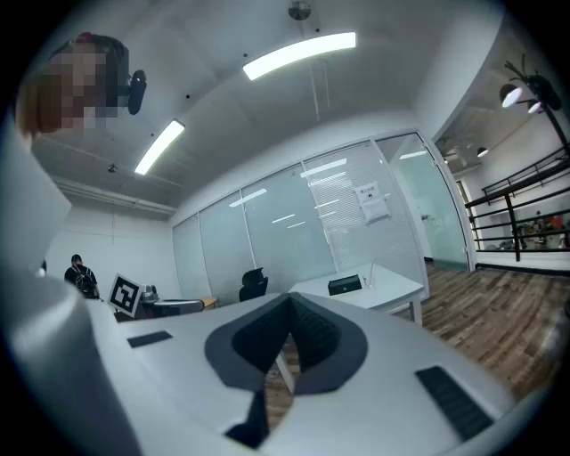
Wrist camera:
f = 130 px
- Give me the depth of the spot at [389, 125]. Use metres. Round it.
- ~1.56 m.
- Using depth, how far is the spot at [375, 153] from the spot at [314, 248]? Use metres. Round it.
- ~1.62 m.
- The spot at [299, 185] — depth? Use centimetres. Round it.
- ~188 cm.
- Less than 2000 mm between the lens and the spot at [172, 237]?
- Nope.
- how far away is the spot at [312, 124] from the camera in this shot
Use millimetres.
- ~1943 mm.
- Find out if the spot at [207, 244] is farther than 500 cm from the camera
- Nope.
